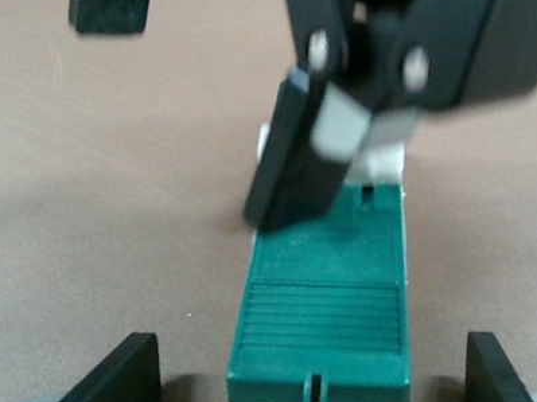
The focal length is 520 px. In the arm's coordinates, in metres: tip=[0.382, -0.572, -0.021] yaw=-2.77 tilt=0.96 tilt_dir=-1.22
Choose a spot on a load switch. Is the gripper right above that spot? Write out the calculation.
Load switch: pixel (322, 316)
Going straight down, the gripper lands at: (313, 362)
Error right in the picture ~ 0.003 m
Error up in the picture ~ -0.011 m (measured parallel to the ground, though from here the point appears above the landing spot)
Picture right, in the arm's axes = (cos(yaw), sin(yaw)) = (cos(-2.77), sin(-2.77)) = (-0.932, -0.363)
Picture up, in the arm's axes = (-sin(yaw), cos(yaw)) = (0.363, -0.932)
Move = error right * picture right + error up * picture up = 0.003 * (-0.932, -0.363) + (-0.011) * (0.363, -0.932) = (-0.007, 0.009) m
New position = tip + move = (0.382, -0.572) + (-0.007, 0.009) = (0.375, -0.563) m
Length of the move = sqrt((-0.007)**2 + 0.009**2) = 0.011 m
Lined up (within 0.02 m)? 0.011 < 0.02, so yes
